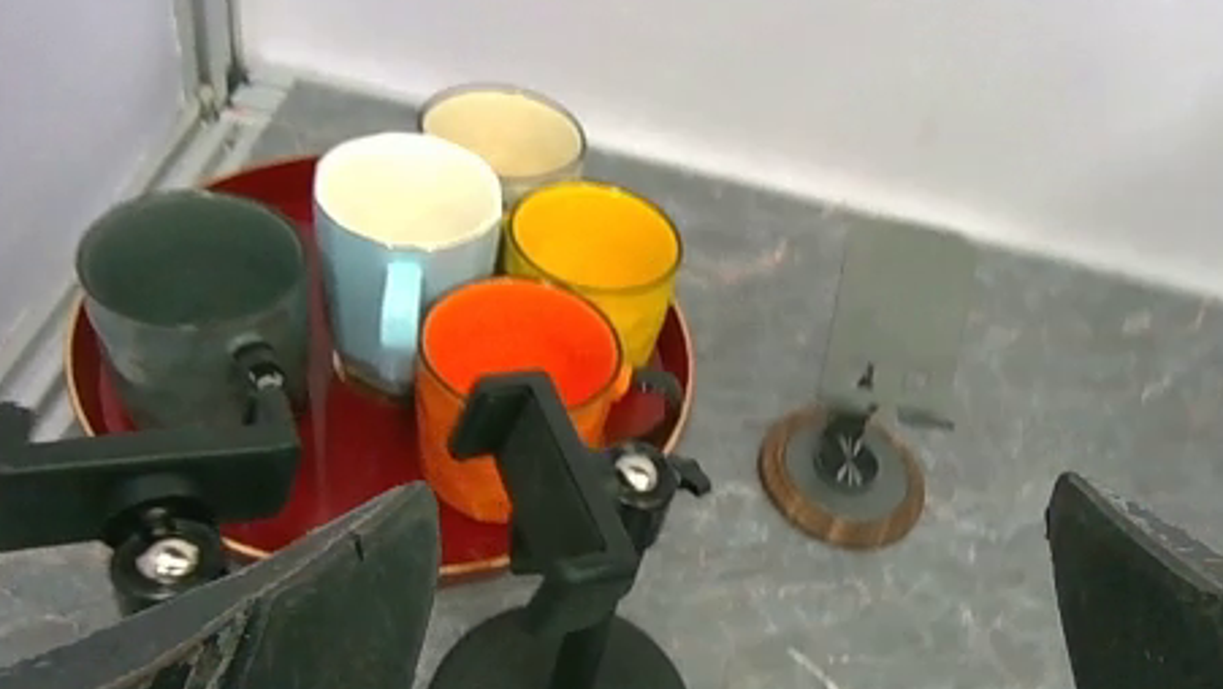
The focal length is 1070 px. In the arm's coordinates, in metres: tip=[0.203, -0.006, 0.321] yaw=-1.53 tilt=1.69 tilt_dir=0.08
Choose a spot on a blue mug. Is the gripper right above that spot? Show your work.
Blue mug: at (405, 202)
Going straight down, the gripper lands: below the picture
Offset right in the picture ≈ -0.109 m
Offset up in the picture ≈ 0.306 m
Picture right, in the arm's axes = (cos(yaw), sin(yaw)) = (cos(-1.53), sin(-1.53)) = (0.041, -0.999)
Picture up, in the arm's axes = (-sin(yaw), cos(yaw)) = (0.999, 0.041)
Move = offset right × picture right + offset up × picture up = -0.109 × (0.041, -0.999) + 0.306 × (0.999, 0.041) = (0.301, 0.121) m
New position = tip + move = (0.203, -0.006) + (0.301, 0.121) = (0.504, 0.115) m
Length of the move = √(0.301² + 0.121²) = 0.324 m
Lined up (within 0.02 m)? 0.324 ≥ 0.02, so no
